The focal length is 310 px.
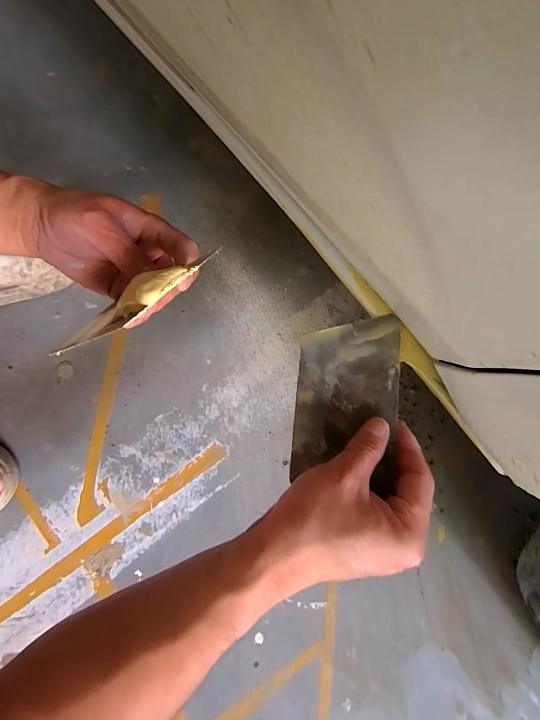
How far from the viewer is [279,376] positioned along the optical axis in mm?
480

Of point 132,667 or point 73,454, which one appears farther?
point 73,454

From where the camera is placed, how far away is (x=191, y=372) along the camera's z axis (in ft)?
1.59

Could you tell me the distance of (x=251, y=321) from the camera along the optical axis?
0.50m

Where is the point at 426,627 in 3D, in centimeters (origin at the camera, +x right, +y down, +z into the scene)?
(21.7, 37.1, 42.6)

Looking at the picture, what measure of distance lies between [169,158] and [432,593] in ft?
2.71

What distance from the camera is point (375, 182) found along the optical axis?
5.37 inches

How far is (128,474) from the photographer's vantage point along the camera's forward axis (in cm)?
46.0

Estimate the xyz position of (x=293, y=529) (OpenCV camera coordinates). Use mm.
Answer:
(14, 96, 175)

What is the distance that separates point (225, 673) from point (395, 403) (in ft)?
1.52

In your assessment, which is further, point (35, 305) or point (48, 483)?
point (35, 305)

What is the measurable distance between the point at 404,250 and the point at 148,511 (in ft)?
1.55

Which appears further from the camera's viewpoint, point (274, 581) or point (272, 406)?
point (272, 406)

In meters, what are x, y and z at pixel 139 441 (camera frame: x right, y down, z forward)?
(-0.198, 0.125, 0.467)

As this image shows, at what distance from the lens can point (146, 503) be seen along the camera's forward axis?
17.83 inches

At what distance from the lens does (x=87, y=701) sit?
0.17m

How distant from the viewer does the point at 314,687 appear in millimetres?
411

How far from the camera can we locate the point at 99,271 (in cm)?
25.7

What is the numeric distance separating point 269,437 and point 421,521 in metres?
0.30

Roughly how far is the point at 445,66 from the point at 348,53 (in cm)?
4.0

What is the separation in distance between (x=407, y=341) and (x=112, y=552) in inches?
18.91
